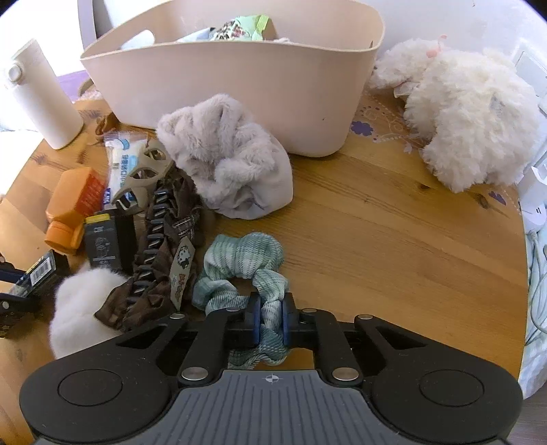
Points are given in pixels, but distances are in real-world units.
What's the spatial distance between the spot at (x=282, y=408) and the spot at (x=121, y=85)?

They're about 259 millimetres apart.

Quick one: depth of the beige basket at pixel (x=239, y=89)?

The beige basket at pixel (x=239, y=89) sits about 155 millimetres away.

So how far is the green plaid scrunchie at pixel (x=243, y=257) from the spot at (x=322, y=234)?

About 77 millimetres apart.

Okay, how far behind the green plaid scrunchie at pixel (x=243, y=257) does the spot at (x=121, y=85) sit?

Just about 37 millimetres.

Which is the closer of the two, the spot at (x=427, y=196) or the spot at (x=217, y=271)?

The spot at (x=217, y=271), by the look of it.

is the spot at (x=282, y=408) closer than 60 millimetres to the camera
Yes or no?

yes

